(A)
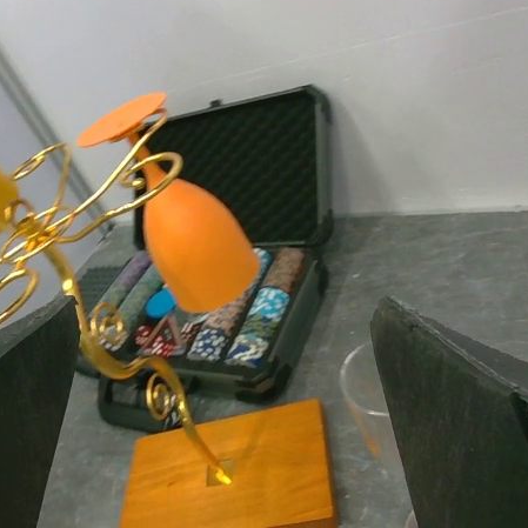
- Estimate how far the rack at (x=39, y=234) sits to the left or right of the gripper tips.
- Left by 12.4 centimetres
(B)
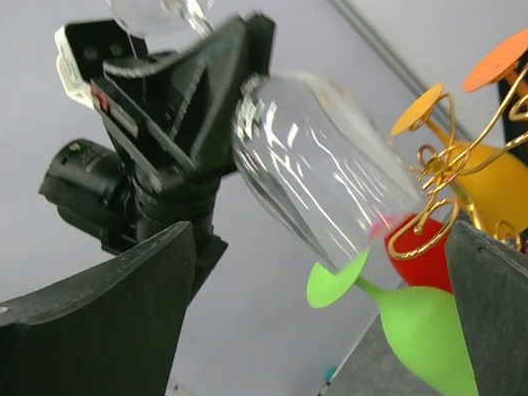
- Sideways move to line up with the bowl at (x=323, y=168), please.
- Right by 0.1 centimetres
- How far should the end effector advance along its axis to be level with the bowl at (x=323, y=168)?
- 3.8 centimetres
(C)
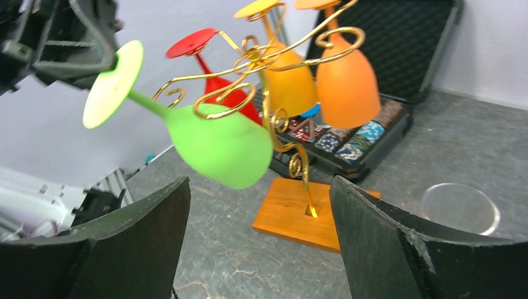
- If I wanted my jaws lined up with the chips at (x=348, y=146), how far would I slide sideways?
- Right by 16.3 centimetres
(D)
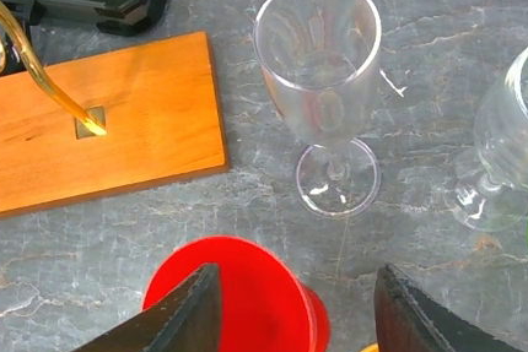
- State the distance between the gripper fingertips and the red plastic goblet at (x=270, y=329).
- 10.6 centimetres
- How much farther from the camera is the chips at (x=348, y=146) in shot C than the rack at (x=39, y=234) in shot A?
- 16.9 centimetres
